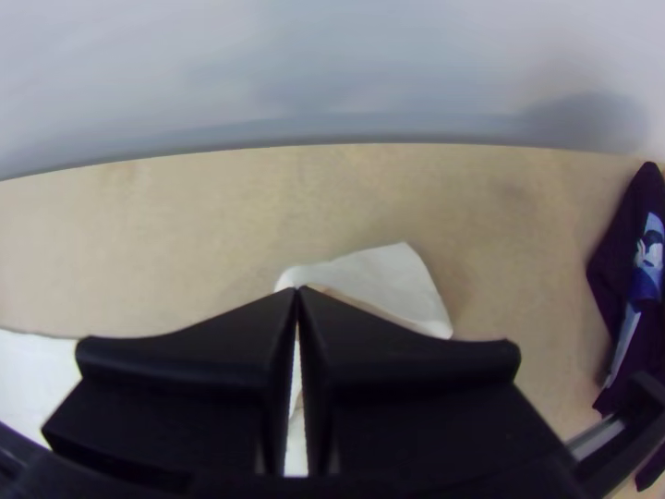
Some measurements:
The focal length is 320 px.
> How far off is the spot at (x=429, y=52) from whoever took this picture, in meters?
0.182 m
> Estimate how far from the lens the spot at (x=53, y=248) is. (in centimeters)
18.7 cm
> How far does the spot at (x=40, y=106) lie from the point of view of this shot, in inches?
6.4 in
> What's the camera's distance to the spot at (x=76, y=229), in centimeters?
19.1 cm
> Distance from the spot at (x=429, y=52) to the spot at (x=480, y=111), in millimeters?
90 mm
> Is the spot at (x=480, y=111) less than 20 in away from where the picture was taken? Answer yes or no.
yes
